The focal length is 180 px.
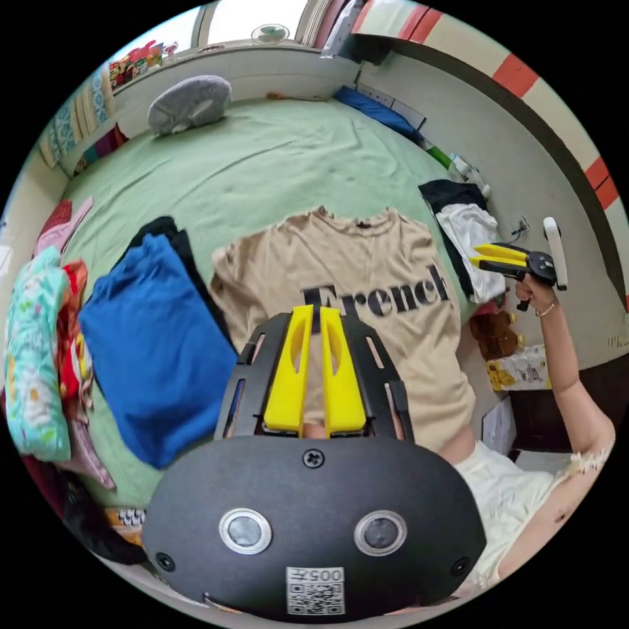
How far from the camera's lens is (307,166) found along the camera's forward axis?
0.444 m

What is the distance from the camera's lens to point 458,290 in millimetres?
442

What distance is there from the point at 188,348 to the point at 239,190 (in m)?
0.400

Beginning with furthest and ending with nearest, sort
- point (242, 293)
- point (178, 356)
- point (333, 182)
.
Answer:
point (333, 182) → point (242, 293) → point (178, 356)

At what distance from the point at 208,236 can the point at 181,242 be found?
0.266 ft

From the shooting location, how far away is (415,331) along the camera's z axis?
379mm

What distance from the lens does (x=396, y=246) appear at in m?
0.422

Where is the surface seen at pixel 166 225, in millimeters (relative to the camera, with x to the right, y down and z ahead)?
(-292, -182, 259)

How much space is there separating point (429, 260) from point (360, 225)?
20.7cm

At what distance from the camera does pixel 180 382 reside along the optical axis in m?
0.211

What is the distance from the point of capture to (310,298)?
354 mm

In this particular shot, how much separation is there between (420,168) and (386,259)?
675 millimetres

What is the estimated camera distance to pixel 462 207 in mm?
414

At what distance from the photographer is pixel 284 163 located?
1.423 ft

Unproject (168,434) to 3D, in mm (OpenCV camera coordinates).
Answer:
(-222, 173, 187)

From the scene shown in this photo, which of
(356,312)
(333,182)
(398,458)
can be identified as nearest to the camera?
(398,458)

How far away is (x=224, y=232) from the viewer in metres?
0.342

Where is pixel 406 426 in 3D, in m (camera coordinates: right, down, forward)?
(0.037, 0.044, 0.061)

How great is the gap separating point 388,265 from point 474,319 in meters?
1.146

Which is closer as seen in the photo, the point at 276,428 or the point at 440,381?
the point at 276,428

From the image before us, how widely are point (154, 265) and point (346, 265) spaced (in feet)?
1.215

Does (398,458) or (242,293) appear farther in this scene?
(242,293)
